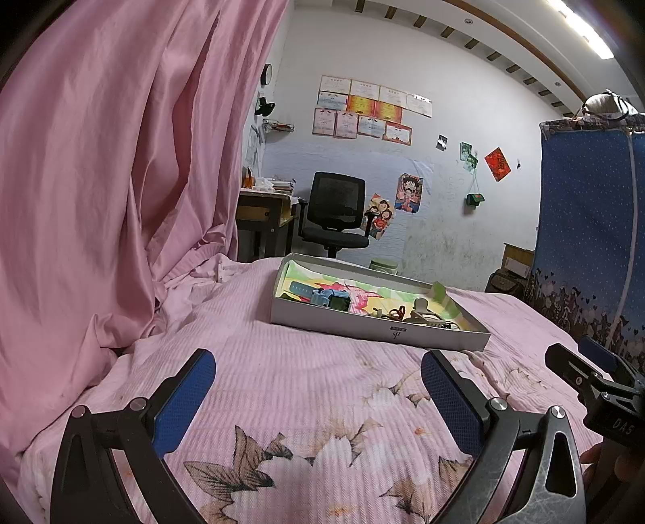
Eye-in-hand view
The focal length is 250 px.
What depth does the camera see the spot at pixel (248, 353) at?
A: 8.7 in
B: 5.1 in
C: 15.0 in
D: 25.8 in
A
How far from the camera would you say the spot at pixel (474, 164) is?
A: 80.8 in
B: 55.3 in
A
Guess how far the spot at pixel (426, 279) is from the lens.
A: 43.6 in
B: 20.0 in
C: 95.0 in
C
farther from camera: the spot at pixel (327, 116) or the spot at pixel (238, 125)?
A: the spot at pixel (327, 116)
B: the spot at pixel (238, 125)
A
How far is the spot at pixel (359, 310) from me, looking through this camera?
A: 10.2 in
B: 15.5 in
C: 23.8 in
B
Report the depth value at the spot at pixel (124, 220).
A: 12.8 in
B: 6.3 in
A
